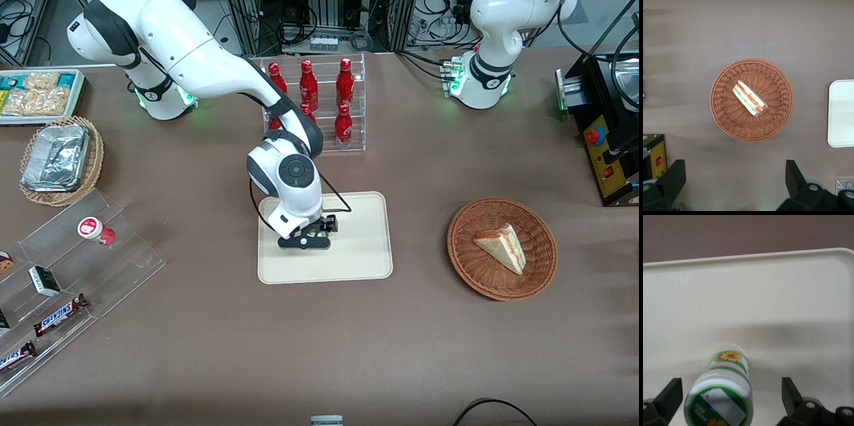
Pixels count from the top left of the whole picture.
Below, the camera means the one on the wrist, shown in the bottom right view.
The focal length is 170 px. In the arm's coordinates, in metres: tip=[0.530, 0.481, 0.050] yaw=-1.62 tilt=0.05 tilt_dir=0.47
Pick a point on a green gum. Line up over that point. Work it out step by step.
Green gum: pixel (721, 399)
Spot straight below the gripper: (732, 378)
Error right in the picture ~ -0.005 m
Error up in the picture ~ -0.003 m
Picture right, in the arm's axes = (cos(yaw), sin(yaw)) = (cos(-1.62), sin(-1.62)) = (-0.049, -0.999)
Picture up, in the arm's axes = (-sin(yaw), cos(yaw)) = (0.999, -0.049)
Move = error right * picture right + error up * picture up = -0.005 * (-0.049, -0.999) + (-0.003) * (0.999, -0.049) = (-0.003, 0.005) m
Target = tip + move = (0.530, 0.481) + (-0.003, 0.005) = (0.527, 0.486) m
Length of the move = sqrt((-0.003)**2 + 0.005**2) = 0.006 m
Already lined up (within 0.02 m)? 0.006 < 0.02, so yes
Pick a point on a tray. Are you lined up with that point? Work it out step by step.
Tray: pixel (798, 303)
Spot straight below the gripper: (732, 378)
Error right in the picture ~ 0.076 m
Error up in the picture ~ 0.069 m
Picture right, in the arm's axes = (cos(yaw), sin(yaw)) = (cos(-1.62), sin(-1.62)) = (-0.049, -0.999)
Picture up, in the arm's axes = (-sin(yaw), cos(yaw)) = (0.999, -0.049)
Move = error right * picture right + error up * picture up = 0.076 * (-0.049, -0.999) + 0.069 * (0.999, -0.049) = (0.065, -0.079) m
Target = tip + move = (0.530, 0.481) + (0.065, -0.079) = (0.595, 0.402) m
Length of the move = sqrt(0.065**2 + (-0.079)**2) = 0.102 m
Lined up (within 0.02 m)? 0.102 >= 0.02, so no
